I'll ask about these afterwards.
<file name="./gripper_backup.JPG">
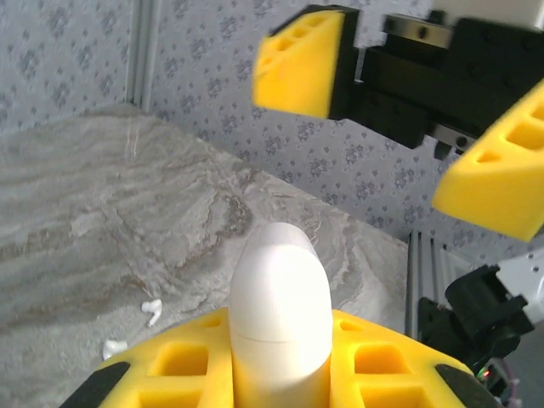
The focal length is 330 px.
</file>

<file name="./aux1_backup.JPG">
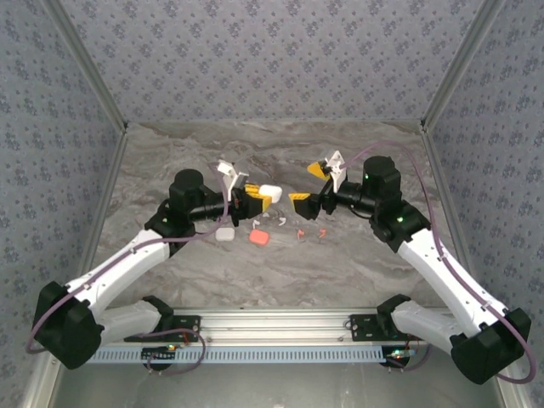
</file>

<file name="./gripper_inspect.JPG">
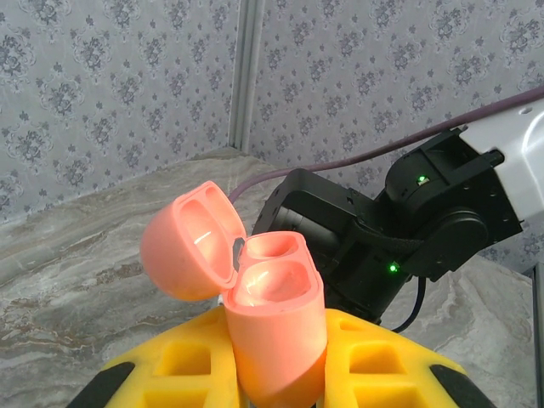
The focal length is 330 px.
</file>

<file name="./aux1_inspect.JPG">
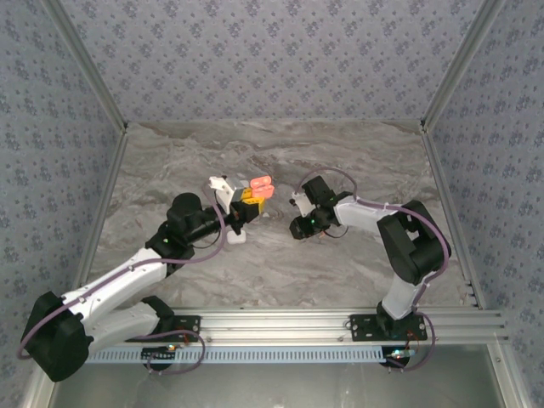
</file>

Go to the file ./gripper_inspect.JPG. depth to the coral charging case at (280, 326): 6.1 cm
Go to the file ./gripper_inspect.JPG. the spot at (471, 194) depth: 18.0 cm
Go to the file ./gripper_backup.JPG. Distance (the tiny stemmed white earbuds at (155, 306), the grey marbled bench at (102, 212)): 17.9 cm
